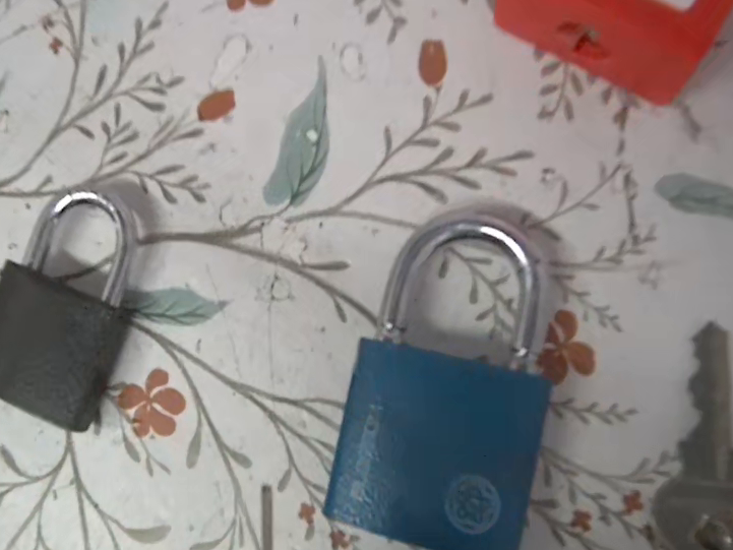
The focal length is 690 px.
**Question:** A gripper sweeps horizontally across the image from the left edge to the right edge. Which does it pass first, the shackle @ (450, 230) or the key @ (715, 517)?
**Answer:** The shackle

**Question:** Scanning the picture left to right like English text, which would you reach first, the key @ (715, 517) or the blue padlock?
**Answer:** The blue padlock

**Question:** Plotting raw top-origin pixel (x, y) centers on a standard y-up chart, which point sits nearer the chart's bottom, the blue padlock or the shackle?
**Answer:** The shackle

